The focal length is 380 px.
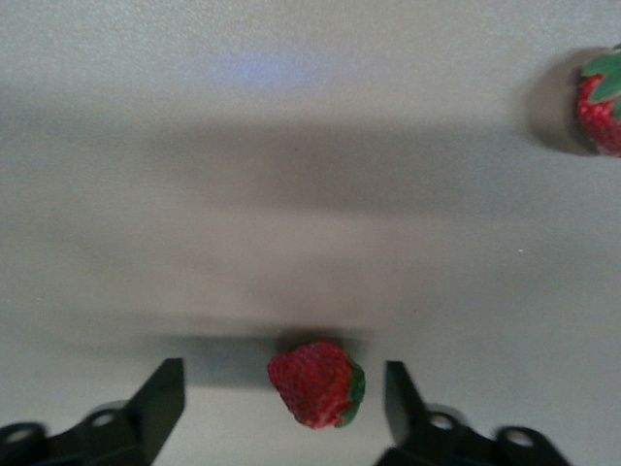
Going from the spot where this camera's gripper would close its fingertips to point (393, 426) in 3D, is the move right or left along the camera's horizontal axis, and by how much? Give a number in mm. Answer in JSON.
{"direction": "right", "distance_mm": 40}

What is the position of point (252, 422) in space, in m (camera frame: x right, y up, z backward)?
(-0.029, -0.090, -0.178)

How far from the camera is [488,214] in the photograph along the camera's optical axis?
0.142 m

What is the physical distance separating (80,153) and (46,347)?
88mm

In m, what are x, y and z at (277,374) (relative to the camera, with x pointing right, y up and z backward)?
(-0.014, -0.057, -0.153)

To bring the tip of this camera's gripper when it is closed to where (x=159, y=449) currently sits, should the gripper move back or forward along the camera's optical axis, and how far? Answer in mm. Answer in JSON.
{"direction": "back", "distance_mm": 36}

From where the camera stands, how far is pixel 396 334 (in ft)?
0.529

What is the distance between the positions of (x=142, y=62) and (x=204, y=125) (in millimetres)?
27

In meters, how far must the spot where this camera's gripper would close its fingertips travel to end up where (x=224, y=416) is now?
0.042

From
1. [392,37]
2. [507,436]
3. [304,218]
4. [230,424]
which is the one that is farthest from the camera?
[230,424]

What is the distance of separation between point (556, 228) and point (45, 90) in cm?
19.0

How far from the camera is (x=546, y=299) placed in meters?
0.157

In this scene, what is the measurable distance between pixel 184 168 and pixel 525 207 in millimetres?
127

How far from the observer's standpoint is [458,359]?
16.7cm

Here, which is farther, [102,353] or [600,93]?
[102,353]

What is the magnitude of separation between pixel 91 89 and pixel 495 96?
135mm

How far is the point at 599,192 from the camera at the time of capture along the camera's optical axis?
14.0 centimetres

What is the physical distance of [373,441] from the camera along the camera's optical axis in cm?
18.4

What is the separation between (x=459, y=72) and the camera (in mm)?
124

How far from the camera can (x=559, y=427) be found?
0.184 meters

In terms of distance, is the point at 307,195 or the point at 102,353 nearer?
the point at 307,195

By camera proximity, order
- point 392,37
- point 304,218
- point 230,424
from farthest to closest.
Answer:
point 230,424, point 304,218, point 392,37

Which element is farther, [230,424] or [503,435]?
[230,424]

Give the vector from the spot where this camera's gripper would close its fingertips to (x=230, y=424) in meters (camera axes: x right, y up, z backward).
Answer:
(-0.028, -0.031, -0.014)

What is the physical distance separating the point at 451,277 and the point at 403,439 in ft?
0.211

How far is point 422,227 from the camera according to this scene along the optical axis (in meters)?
0.143

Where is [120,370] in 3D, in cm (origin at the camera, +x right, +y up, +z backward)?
(-8.5, -6.0, -16.4)
